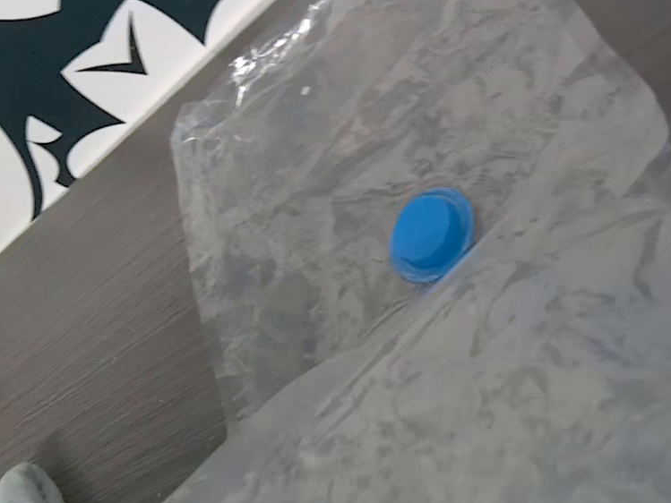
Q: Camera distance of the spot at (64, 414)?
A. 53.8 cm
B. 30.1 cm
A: A. 53.8 cm
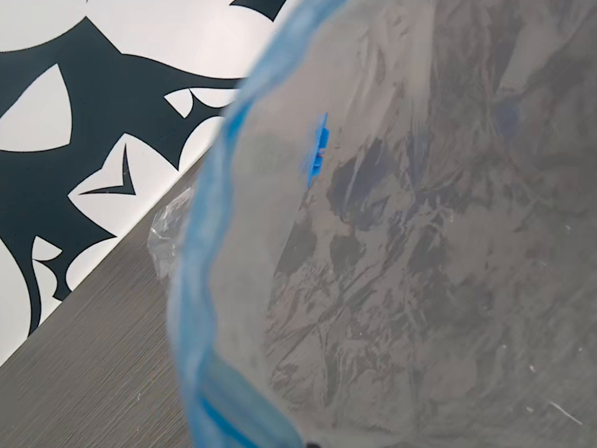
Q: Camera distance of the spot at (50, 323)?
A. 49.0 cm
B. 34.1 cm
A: A. 49.0 cm
